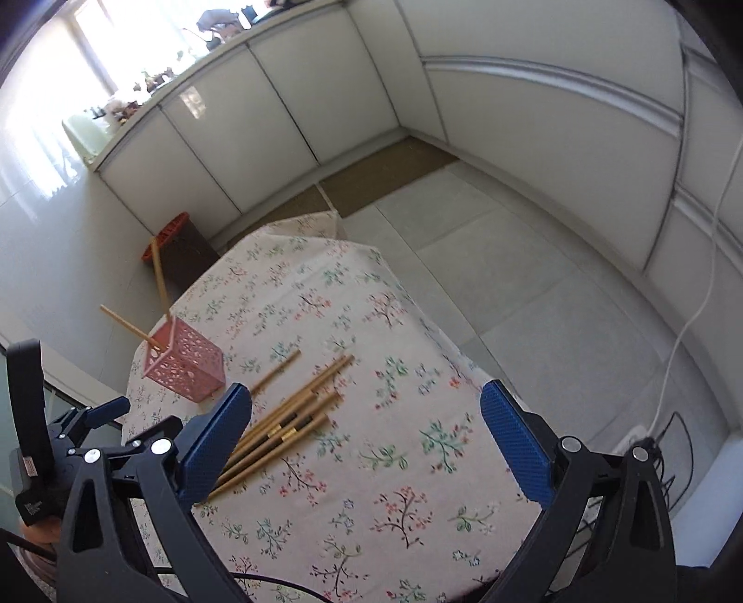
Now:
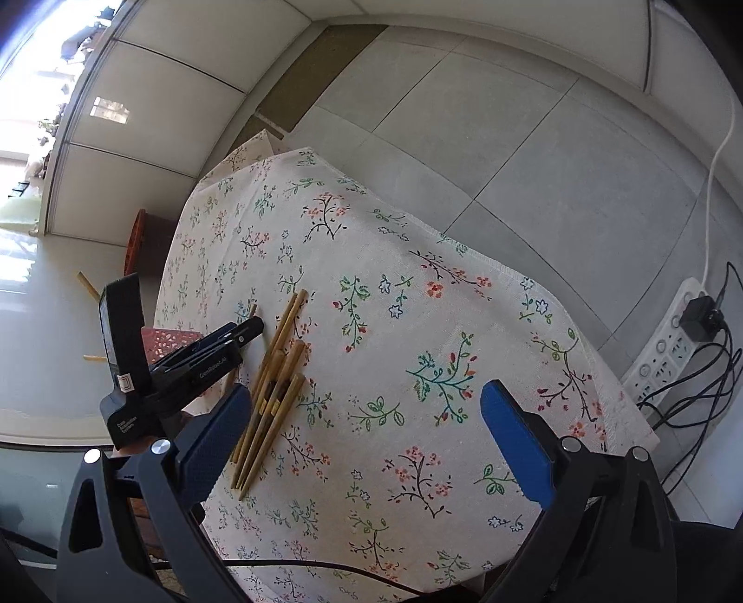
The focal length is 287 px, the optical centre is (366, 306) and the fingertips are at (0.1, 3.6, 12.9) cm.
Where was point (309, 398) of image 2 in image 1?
[326, 435]
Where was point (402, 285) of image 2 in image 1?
[433, 374]
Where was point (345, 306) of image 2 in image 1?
[385, 376]
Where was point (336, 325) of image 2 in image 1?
[372, 387]
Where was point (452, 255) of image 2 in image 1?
[465, 367]
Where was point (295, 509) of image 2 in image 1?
[263, 527]
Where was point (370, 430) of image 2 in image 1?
[375, 469]
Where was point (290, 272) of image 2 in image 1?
[342, 338]
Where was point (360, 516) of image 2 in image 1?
[336, 541]
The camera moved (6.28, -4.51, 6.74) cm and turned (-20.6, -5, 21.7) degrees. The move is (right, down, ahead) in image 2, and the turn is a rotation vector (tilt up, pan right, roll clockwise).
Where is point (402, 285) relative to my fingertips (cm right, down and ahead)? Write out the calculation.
In image 1: (433, 374)
Lens distortion: too large to triangulate
Estimated depth ~ 18.2 cm
Right of the camera = (x - centre x) * depth / focal length = (402 - 366) * 18.2 / 287 = 2.3 cm
Down from the camera = (y - centre y) * depth / focal length = (285 - 306) * 18.2 / 287 = -1.3 cm
Offset = (right, down, depth) - fingertips = (2.3, -1.3, 18.2) - (0.1, 3.6, 12.9) = (2.2, -4.9, 5.3) cm
Between the fingers? no
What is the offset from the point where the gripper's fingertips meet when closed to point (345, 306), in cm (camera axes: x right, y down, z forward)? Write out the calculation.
In image 1: (385, 376)
Lens distortion: small
Without the rotation = (385, 376) rotated by (20.6, 5, -21.7) degrees = (415, 257)
Parallax in x = 415 - 345 = 70 px
Pixels from centre = 415 - 366 = 49 px
Depth = (focal length * move right - pixels from centre * move ahead) / parallax = (287 * 6.28 - 49 * 6.74) / 70 = (1802.36 - 330.26) / 70 = 1472.1 / 70 = 21.0 cm
Right of the camera = (x - centre x) * depth / focal length = (345 - 366) * 21.0 / 287 = -1.5 cm
Down from the camera = (y - centre y) * depth / focal length = (306 - 306) * 21.0 / 287 = 0.0 cm
Offset = (right, down, depth) - fingertips = (-1.5, 0.0, 21.0) - (0.1, 3.6, 12.9) = (-1.6, -3.6, 8.1) cm
Between the fingers? no
